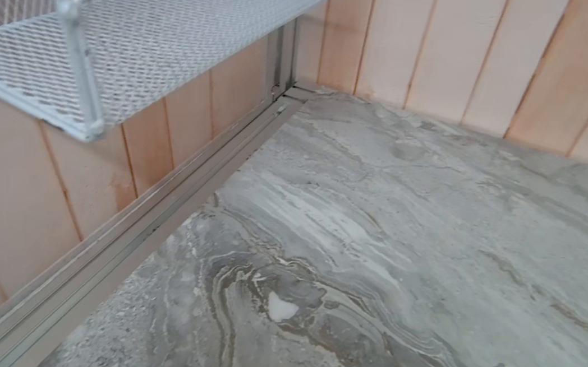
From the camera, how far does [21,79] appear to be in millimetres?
157

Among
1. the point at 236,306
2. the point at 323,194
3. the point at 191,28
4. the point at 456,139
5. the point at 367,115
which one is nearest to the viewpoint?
the point at 191,28

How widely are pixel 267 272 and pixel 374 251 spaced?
8.2 cm

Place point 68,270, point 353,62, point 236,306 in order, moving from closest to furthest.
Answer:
point 236,306 < point 68,270 < point 353,62

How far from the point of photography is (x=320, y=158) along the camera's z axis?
36.4 centimetres

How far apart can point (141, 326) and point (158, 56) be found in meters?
0.155

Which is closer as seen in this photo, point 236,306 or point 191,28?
point 191,28

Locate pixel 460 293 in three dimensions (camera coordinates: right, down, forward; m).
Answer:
(0.112, 0.070, 0.262)

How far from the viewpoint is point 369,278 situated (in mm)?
264

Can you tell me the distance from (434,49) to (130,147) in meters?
0.341

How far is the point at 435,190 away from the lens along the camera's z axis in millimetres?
340

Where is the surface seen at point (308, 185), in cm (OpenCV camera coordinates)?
(1.2, 0.3, 33.3)

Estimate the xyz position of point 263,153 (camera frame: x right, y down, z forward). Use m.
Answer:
(-0.031, -0.026, 0.363)

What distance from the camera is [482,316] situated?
250 millimetres

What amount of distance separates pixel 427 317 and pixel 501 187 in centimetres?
16.5

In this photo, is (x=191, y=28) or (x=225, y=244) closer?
(x=191, y=28)

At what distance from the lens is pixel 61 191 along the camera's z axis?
28.1 cm

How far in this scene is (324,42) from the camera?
489 mm

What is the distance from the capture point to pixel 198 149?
411 millimetres

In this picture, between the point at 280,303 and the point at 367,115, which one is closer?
the point at 280,303

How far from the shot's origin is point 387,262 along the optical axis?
27.7 centimetres

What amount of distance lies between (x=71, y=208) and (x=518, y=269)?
34.4cm

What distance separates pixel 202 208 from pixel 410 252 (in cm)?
16.4
